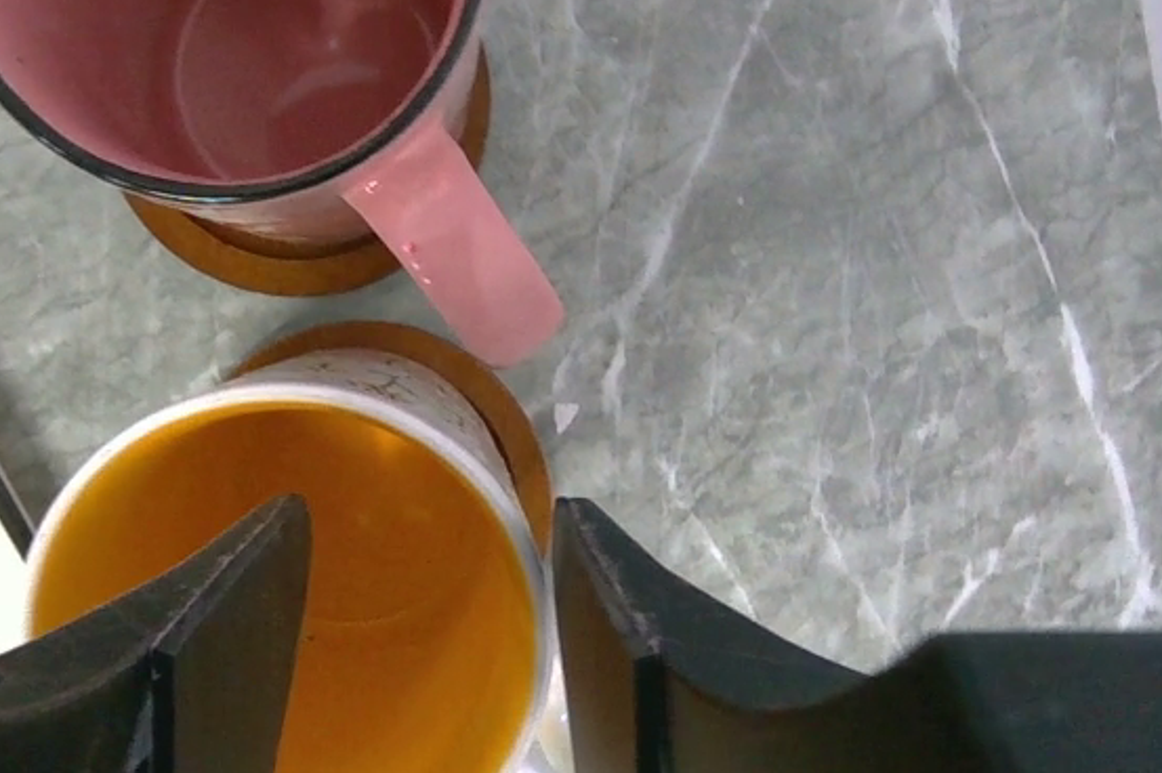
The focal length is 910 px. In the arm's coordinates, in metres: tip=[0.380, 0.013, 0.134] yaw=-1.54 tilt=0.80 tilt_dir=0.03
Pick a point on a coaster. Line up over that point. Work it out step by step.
Coaster: at (249, 261)
Where the gripper would land: (448, 430)
Gap right in the picture ≈ -0.057 m
Gap up in the picture ≈ 0.049 m
Picture right, in the arm's axes = (cos(yaw), sin(yaw)) = (cos(-1.54), sin(-1.54)) = (0.031, -1.000)
Picture up, in the arm's axes = (-sin(yaw), cos(yaw)) = (1.000, 0.031)
Move = gap right × picture right + gap up × picture up = -0.057 × (0.031, -1.000) + 0.049 × (1.000, 0.031) = (0.047, 0.059) m
New position = tip + move = (0.380, 0.013) + (0.047, 0.059) = (0.427, 0.072) m
Length of the move = √(0.047² + 0.059²) = 0.075 m
Already lined up (within 0.02 m)? 0.075 ≥ 0.02, so no
